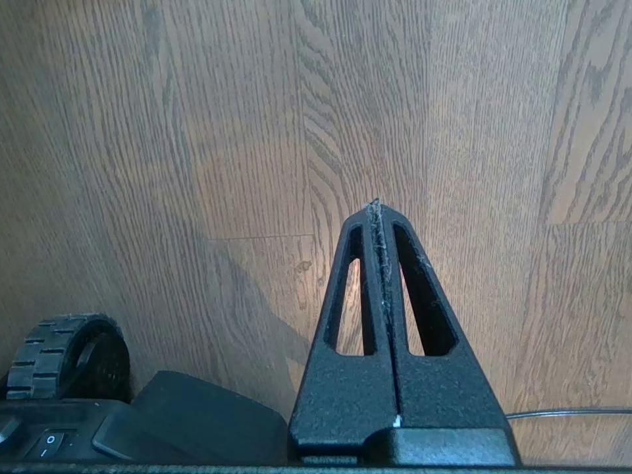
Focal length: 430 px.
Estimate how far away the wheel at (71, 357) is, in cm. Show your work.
True span ≈ 12.2 cm
Edges: (15, 356), (128, 358)
Span in the image = √((128 − 15)² + (358 − 356)²) = 113 px
Distance = focal length × true span ÷ span in the image = 430 × 12.2 ÷ 113 = 46.4 cm
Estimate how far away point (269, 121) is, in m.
0.43
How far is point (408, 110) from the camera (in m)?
0.42
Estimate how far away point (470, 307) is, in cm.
50.4
